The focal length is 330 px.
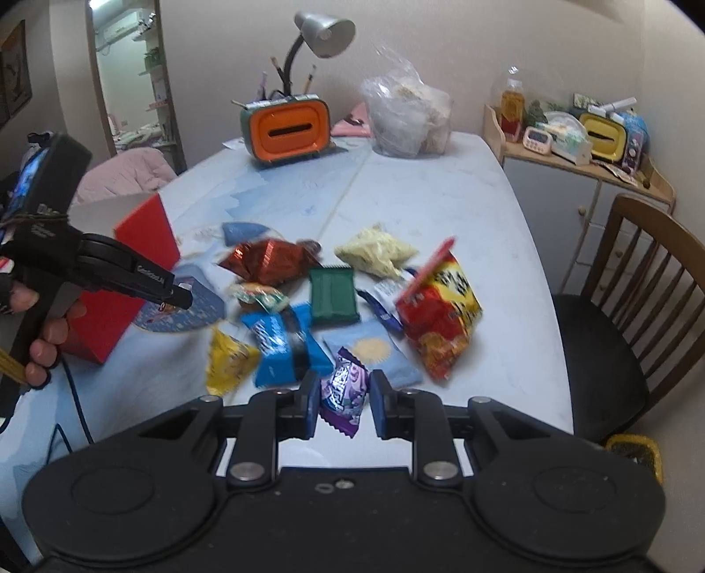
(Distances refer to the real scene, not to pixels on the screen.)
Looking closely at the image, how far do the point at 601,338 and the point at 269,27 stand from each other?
141.6 cm

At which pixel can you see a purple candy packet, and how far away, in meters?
(344, 392), 0.132 meters

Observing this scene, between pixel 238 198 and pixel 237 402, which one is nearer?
pixel 237 402

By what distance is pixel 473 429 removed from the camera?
83 millimetres

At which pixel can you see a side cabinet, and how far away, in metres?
(586, 176), 0.634 metres

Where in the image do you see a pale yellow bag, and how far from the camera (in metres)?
(378, 251), 0.345 metres

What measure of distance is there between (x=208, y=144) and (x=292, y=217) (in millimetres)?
1025

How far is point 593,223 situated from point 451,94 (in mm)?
595

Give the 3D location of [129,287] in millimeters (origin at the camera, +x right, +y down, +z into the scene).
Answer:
(-144, -9, 184)

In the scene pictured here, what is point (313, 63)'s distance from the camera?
0.910 meters

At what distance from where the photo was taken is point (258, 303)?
311mm

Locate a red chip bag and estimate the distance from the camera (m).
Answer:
(440,313), 0.253 m

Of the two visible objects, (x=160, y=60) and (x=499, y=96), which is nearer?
(x=499, y=96)

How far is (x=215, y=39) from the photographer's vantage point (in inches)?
34.62

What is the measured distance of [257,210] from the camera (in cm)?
52.8

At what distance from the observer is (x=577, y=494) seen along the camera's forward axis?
0.041 metres

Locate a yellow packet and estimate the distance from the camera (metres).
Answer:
(229,361), 0.260 metres

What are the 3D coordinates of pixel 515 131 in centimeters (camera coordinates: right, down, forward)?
(46.3, -46.2, 72.4)

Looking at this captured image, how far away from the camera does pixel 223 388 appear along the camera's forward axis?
265 mm

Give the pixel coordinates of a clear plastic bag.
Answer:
(405, 119)

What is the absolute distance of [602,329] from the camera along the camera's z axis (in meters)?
0.671

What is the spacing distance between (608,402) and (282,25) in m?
1.451

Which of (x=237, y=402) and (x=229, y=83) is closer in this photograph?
(x=237, y=402)
